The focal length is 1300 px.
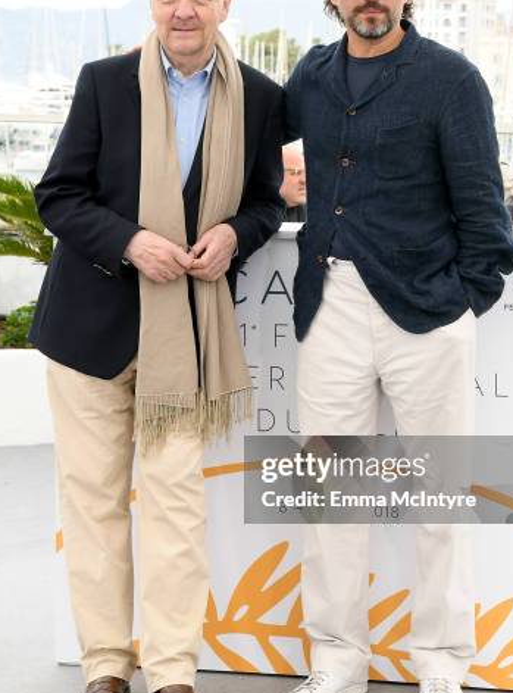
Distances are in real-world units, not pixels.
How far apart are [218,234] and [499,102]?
31.5 ft

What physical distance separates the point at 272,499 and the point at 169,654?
1.71ft

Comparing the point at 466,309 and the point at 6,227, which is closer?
the point at 466,309

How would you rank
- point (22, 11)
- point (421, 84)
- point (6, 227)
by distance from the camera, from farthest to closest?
1. point (22, 11)
2. point (6, 227)
3. point (421, 84)

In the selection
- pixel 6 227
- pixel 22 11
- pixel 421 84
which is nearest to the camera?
pixel 421 84

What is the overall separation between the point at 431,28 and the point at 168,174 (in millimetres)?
9946

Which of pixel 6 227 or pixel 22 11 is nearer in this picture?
pixel 6 227

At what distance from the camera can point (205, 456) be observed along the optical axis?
3488 mm

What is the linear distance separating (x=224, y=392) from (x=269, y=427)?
10.6 inches

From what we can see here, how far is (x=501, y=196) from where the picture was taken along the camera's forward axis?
10.1 ft

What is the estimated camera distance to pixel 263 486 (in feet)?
11.4

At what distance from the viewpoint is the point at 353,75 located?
314 cm

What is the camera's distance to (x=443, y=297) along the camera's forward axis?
121 inches

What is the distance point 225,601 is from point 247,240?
1.02 metres

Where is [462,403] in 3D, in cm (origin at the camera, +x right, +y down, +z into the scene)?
(50, 14, 315)

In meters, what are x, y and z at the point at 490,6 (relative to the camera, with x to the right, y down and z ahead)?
(2.54, -3.69, 14.00)

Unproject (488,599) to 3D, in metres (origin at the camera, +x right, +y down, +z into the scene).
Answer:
(0.62, 0.67, 3.44)

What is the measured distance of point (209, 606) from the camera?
357cm

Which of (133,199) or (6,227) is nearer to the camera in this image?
(133,199)

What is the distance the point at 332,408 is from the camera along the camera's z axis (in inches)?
126

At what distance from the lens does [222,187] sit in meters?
3.14

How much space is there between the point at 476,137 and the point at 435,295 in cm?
38

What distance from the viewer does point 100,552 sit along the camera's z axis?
3313 millimetres
